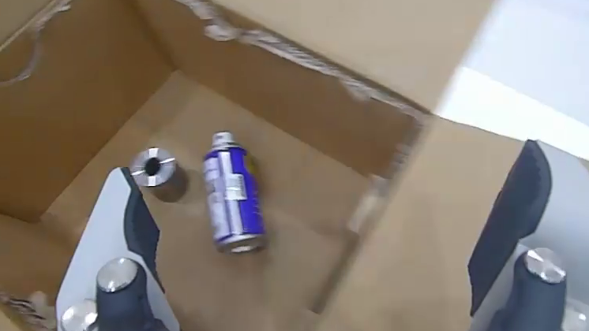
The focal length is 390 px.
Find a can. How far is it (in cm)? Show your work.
Pixel: (234, 197)
Endpoints: (222, 132), (241, 252)
Apparent size = sqrt((241 - 222)**2 + (252 - 132)**2) = 121 px
Physical size ~ 11.4 cm
Distance = focal length * physical size / apparent size = 390 * 11.4 / 121 = 36.7 cm
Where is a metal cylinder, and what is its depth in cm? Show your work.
Pixel: (156, 171)
Endpoints: (137, 155), (184, 193)
Apparent size = sqrt((184 - 137)**2 + (193 - 155)**2) = 60 px
Physical size ~ 5.7 cm
Distance = focal length * physical size / apparent size = 390 * 5.7 / 60 = 37.0 cm
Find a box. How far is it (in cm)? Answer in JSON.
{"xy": [16, 61], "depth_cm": 29.0}
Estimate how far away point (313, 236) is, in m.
0.366
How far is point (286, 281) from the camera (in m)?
0.347
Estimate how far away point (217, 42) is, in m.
0.332
